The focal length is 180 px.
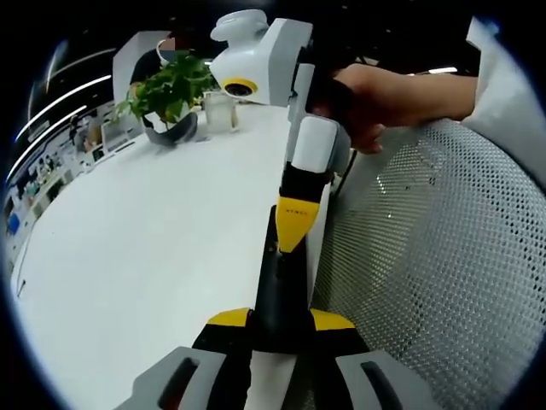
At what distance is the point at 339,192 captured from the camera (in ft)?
0.74

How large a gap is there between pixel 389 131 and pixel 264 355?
0.23m

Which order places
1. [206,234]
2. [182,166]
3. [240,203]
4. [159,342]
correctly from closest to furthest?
1. [159,342]
2. [206,234]
3. [240,203]
4. [182,166]

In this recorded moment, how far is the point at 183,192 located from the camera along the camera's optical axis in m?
0.26

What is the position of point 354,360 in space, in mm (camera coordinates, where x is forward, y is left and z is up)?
(51, -28, -56)

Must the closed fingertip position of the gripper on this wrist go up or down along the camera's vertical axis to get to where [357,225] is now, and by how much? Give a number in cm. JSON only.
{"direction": "up", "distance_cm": 4.4}

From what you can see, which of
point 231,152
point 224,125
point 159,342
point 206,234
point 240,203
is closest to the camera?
point 159,342

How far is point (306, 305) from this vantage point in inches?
4.40

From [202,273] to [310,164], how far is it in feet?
0.44

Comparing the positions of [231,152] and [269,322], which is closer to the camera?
[269,322]

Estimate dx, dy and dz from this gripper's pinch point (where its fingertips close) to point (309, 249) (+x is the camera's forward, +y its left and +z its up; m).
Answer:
(0.052, -0.029, 0.019)

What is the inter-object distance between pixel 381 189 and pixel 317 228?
83 millimetres

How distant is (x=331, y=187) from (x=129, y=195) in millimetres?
369

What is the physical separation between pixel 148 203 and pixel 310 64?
29.1 cm

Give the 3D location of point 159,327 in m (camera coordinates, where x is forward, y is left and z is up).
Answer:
(0.106, 0.106, -0.093)

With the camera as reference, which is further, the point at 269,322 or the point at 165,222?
the point at 165,222

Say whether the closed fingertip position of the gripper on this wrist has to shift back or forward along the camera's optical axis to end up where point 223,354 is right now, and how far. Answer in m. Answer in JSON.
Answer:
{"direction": "back", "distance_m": 0.069}

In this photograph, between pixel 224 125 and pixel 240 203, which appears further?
pixel 224 125

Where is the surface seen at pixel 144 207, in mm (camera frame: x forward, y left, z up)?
(227, 221, 18)

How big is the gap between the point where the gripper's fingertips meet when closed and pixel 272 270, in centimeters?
1.4

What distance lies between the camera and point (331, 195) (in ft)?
0.80

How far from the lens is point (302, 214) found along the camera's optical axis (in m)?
0.12

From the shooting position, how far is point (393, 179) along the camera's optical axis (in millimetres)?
138

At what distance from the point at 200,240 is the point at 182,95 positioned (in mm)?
516

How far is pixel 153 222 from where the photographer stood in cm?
20.2

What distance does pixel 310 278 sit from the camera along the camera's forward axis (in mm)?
151

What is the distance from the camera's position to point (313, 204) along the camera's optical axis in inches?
4.40
